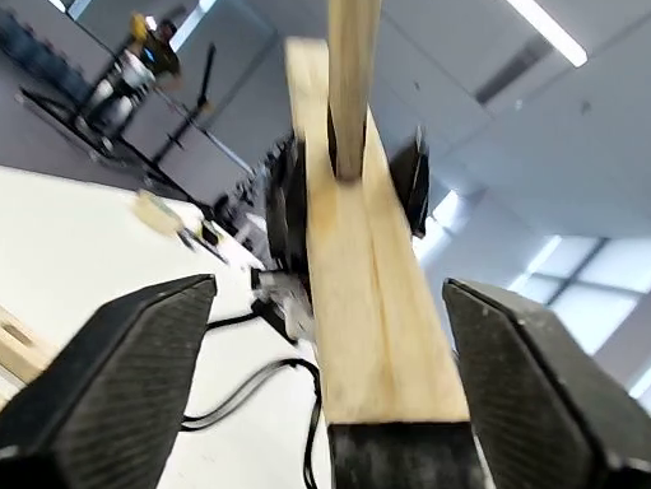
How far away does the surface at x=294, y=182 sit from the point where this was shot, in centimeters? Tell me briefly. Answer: 17.8 cm.
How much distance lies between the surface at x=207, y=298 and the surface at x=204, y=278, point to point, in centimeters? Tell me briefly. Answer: About 0.5 cm apart.
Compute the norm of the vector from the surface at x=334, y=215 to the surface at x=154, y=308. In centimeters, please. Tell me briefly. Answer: It comes to 10.0 cm.
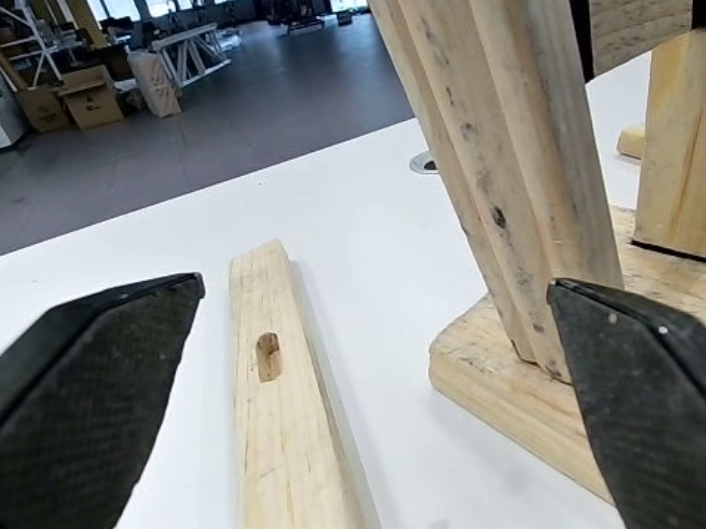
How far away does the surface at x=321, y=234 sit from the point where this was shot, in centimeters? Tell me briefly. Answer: 32.3 cm.
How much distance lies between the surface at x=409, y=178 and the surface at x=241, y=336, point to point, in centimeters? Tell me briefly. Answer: About 21.6 cm apart.
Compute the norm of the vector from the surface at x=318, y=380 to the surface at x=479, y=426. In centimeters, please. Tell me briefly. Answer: It comes to 6.5 cm.
